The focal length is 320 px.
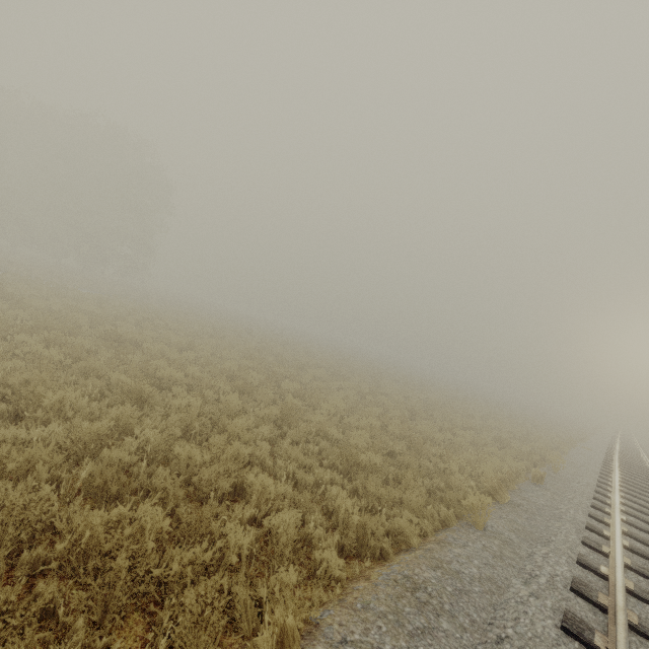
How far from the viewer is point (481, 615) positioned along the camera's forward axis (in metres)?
3.65

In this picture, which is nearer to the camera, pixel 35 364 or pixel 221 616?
pixel 221 616

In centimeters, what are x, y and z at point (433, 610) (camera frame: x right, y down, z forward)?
(118, 309, 350)

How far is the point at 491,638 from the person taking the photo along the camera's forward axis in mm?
3311

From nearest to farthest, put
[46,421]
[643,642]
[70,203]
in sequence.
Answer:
[643,642]
[46,421]
[70,203]

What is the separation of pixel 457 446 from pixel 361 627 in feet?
31.1

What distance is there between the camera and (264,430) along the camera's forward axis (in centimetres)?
744

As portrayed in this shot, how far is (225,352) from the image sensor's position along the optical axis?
588 inches

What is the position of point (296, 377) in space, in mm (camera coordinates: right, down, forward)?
(-1226, 2340, 14266)

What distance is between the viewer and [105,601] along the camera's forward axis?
302 cm

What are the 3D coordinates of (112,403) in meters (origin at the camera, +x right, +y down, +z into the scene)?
(-4.42, 1.64, 6.76)

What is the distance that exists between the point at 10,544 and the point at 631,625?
706 cm

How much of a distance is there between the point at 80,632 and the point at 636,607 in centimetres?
665

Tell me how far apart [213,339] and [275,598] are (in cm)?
1543

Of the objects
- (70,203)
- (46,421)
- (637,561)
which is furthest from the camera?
(70,203)

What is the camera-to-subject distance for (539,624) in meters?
3.59

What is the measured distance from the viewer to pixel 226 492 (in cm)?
479

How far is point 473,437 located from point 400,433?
17.9ft

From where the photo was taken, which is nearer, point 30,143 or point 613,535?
point 613,535

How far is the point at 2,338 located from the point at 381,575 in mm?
9791

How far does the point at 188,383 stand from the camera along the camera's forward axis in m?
9.58

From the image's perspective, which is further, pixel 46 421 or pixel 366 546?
pixel 46 421
